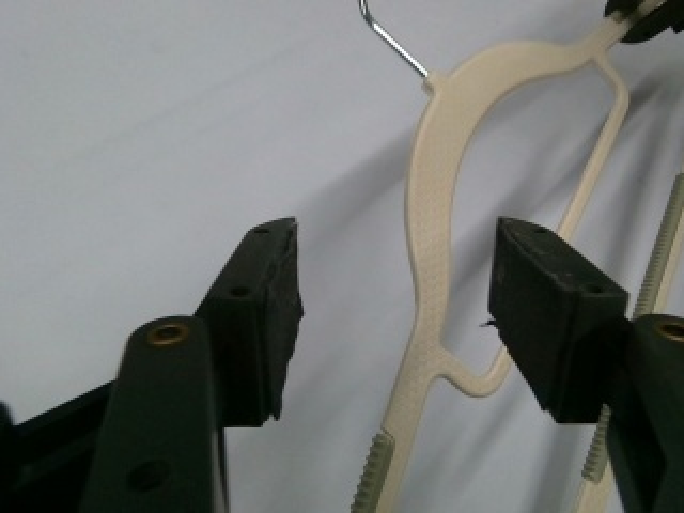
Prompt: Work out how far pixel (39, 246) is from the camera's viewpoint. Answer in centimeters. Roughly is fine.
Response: Around 19 centimeters

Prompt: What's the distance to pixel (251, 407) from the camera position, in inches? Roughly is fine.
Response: Around 3 inches

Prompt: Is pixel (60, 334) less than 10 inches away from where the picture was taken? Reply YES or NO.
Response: YES

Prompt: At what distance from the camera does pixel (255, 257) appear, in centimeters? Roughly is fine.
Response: Around 9 centimeters

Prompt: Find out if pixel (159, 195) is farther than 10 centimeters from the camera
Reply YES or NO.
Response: YES

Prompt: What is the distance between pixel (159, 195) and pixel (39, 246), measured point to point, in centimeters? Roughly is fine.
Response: Around 5 centimeters

